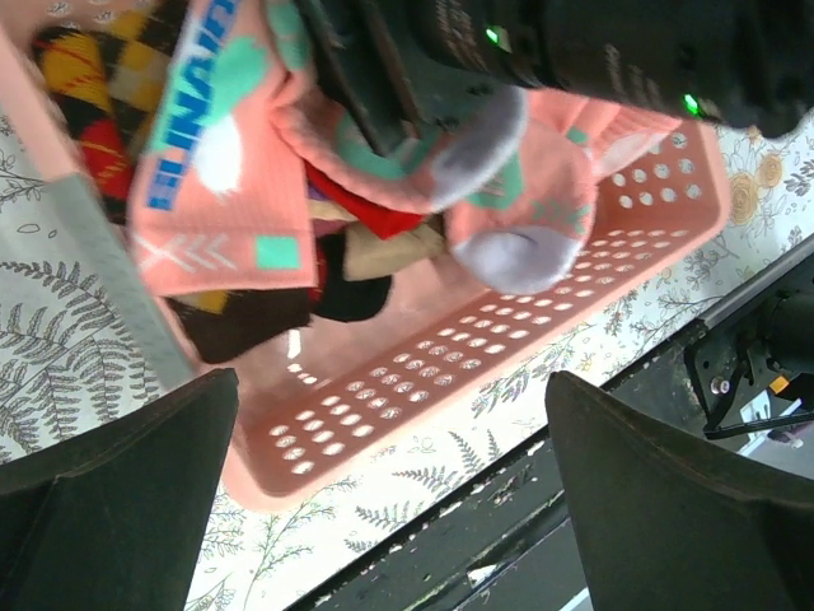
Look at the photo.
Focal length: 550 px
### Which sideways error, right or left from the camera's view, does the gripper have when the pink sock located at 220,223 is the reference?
right

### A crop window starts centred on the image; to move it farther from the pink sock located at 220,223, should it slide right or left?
right

